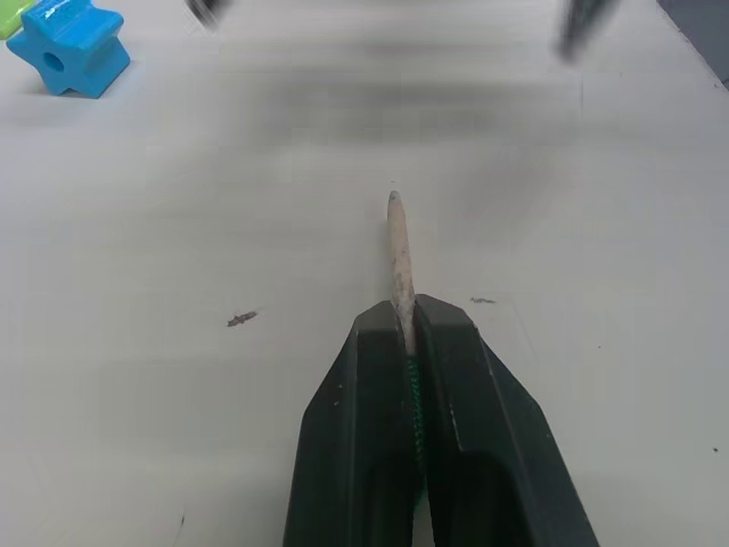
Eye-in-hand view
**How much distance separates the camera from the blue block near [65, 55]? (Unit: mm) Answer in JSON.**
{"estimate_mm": 162}

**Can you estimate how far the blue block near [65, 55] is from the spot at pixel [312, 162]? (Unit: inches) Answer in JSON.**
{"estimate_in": 4.1}

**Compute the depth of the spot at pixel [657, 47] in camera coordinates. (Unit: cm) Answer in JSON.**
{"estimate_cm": 18.4}

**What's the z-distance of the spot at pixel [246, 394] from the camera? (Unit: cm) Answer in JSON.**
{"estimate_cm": 10.2}

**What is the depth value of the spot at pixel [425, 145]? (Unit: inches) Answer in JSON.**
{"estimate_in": 5.9}

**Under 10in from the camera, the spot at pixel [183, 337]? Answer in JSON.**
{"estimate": true}

